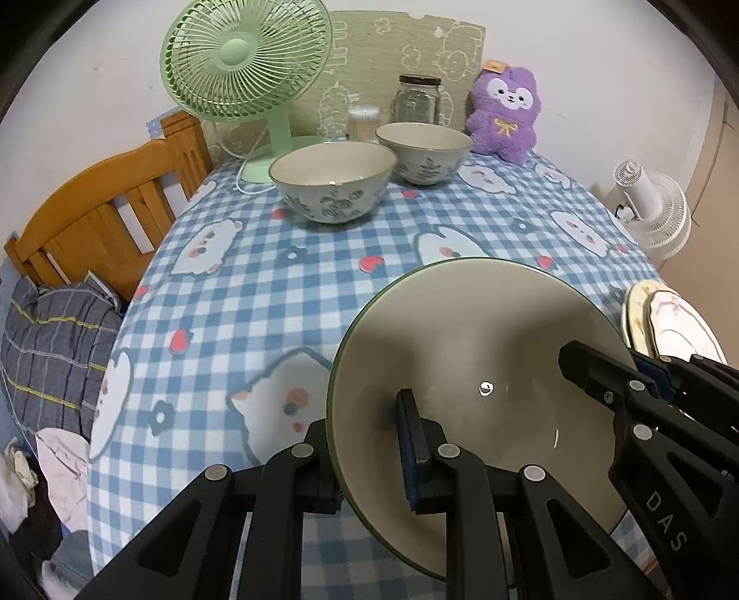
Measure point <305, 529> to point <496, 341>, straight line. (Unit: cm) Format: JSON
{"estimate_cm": 14.6}
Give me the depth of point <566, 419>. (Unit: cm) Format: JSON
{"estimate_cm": 11.3}
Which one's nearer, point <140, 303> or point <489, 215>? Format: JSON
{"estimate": "point <140, 303>"}
